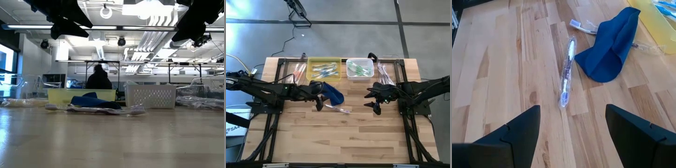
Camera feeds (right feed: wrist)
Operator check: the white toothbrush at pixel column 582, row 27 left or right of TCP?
right
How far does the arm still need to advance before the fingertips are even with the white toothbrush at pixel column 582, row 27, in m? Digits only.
0.346
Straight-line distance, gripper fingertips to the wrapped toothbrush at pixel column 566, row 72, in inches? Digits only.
9.2
